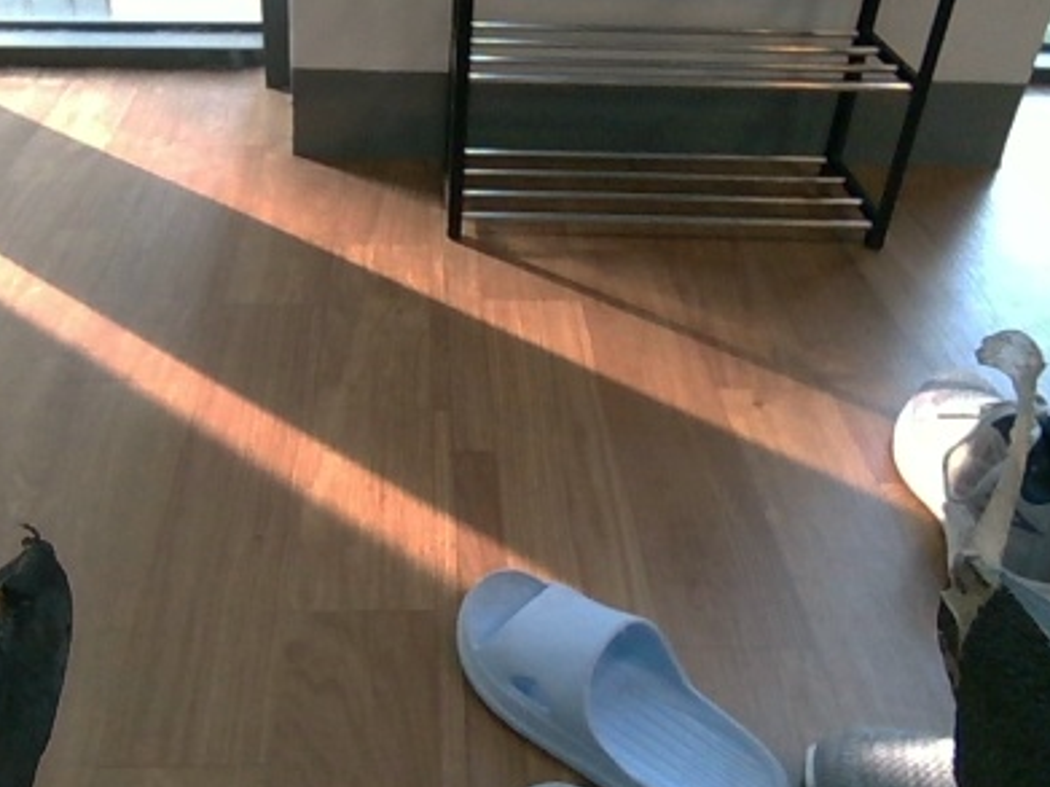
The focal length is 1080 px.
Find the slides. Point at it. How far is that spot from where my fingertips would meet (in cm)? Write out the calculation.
Where the fingertips would meet: pixel (492, 580), depth ~ 10.2 cm
Slides: pixel (616, 705), depth ~ 66.7 cm
Forward = object depth - fingertip depth = 66.7 - 10.2 = 56.5 cm
Right of the fingertips ~ 12.7 cm
Down from the fingertips ~ 19.7 cm
Total distance = sqrt(forward**2 + right**2 + down**2) = sqrt(56.5**2 + 12.7**2 + 19.7**2) = 61.2 cm
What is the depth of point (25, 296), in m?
1.104
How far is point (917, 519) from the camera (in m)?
0.833
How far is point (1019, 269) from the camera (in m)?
1.147
